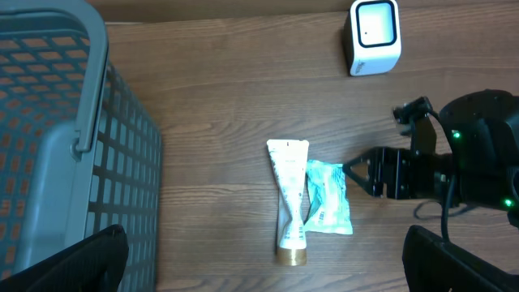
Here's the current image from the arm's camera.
Q1. Horizontal alignment with the grey basket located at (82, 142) requires moving which way, left or right?
A1. Left.

Q2. Find: distance between gripper tips and the white tube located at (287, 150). Round it.
A2. 0.38 m.

Q3. Teleop check — nudging the hand 0.09 m forward, would it still be short of the grey basket? (yes/no)
A3. Yes.

